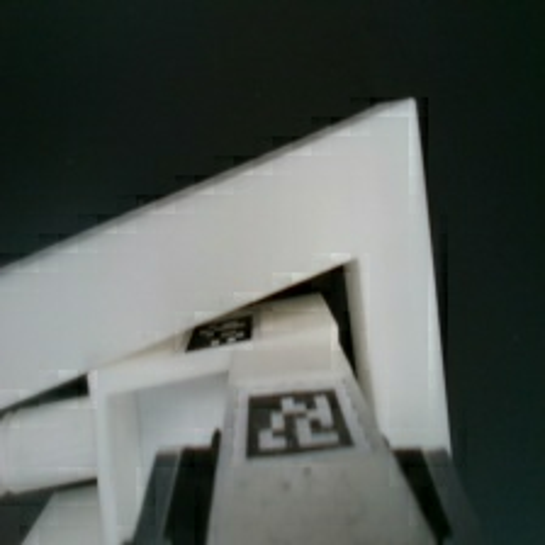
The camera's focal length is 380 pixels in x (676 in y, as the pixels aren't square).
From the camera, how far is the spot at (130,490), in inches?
4.3 in
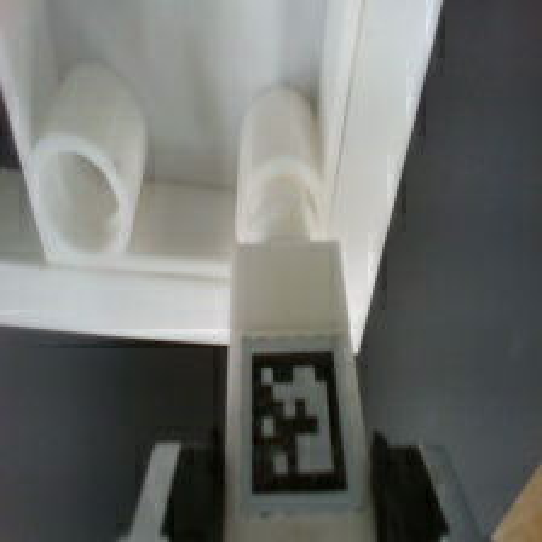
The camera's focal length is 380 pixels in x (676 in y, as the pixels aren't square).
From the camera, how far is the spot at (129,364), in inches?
8.2 in
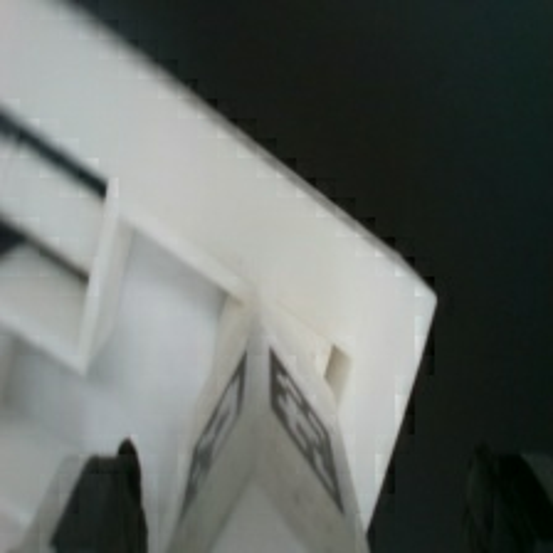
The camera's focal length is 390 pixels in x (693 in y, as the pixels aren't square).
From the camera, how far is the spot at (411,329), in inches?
4.6 in
